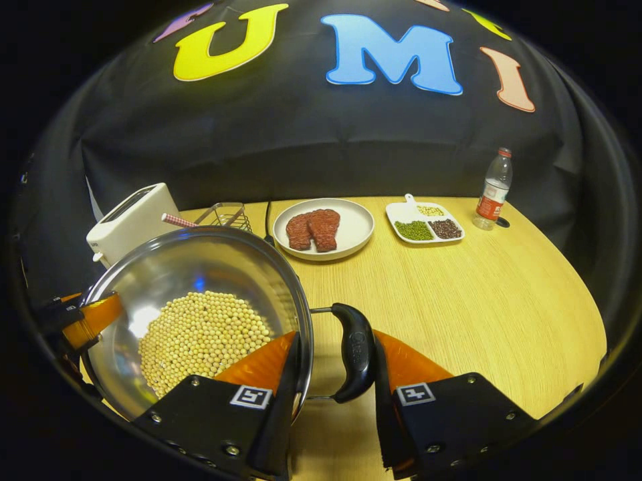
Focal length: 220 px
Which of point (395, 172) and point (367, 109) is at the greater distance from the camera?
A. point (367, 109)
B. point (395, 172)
B
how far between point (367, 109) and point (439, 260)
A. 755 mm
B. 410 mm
B
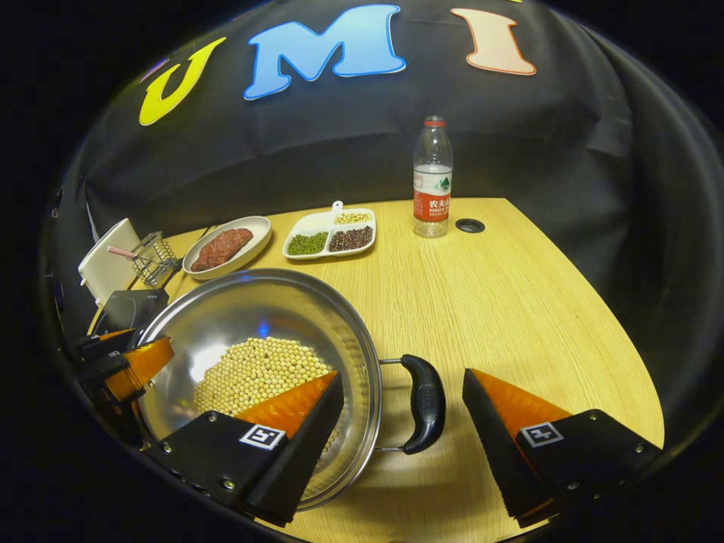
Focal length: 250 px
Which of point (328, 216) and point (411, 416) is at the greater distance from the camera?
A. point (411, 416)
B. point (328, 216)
B
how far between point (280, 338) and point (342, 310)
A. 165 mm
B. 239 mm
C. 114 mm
C
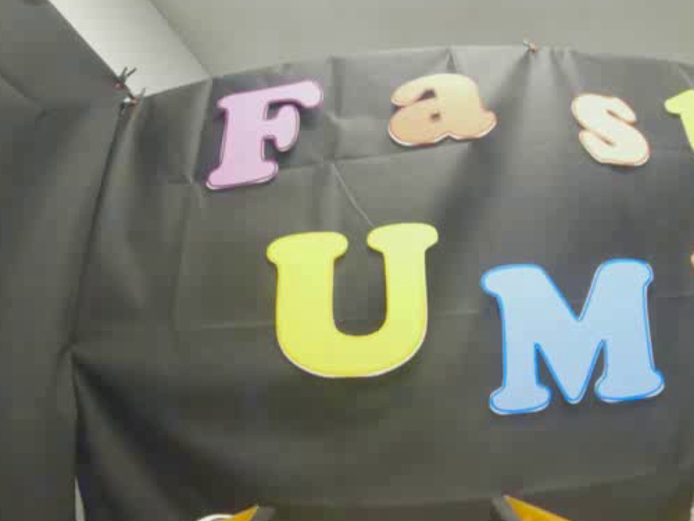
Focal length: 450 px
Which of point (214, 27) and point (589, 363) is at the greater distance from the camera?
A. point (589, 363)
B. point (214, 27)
B
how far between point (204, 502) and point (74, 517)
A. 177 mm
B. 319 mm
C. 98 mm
B
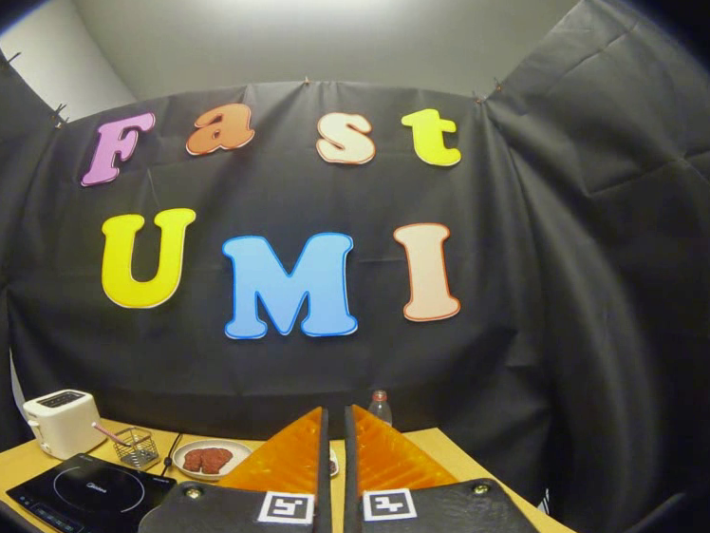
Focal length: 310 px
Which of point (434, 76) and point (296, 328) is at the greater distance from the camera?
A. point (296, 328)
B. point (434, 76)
B
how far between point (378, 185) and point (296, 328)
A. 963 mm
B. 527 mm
B
